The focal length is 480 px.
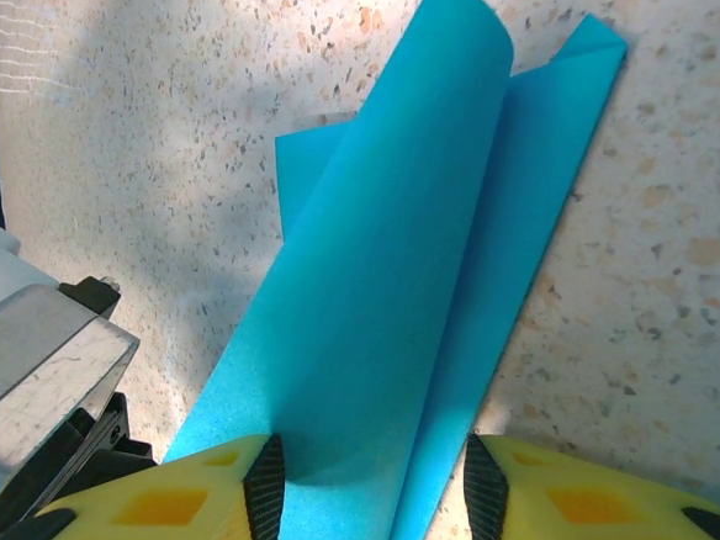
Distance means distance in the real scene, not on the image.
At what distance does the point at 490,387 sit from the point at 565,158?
45 millimetres

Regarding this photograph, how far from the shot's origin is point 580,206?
7.8 centimetres

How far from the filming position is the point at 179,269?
20.2 cm

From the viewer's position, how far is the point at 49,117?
348 mm

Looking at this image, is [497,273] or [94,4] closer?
[497,273]

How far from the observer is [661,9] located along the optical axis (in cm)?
6.7

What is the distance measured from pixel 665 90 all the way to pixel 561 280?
0.105ft

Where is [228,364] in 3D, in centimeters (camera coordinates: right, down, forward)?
(-2.5, 1.8, 9.2)

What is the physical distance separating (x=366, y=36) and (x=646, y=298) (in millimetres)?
80

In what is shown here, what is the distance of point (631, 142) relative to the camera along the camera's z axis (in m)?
0.072

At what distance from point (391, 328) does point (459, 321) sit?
0.048 ft

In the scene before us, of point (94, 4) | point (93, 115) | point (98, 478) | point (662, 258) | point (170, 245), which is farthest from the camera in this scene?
point (93, 115)

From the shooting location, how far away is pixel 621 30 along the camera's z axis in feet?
0.234

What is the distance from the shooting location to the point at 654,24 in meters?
0.068

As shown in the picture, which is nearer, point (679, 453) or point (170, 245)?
point (679, 453)

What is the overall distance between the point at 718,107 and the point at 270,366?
8.1 cm

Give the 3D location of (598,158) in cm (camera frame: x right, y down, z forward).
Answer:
(3.8, -1.8, 7.5)

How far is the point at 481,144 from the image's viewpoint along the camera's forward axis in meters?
0.081

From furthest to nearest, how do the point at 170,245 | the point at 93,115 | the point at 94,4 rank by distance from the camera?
the point at 93,115 > the point at 94,4 > the point at 170,245

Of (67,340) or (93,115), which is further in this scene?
(93,115)

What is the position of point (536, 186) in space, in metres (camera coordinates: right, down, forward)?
(0.030, -0.014, 0.082)

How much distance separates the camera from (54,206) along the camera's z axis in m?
0.366

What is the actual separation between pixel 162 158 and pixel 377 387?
0.514 feet
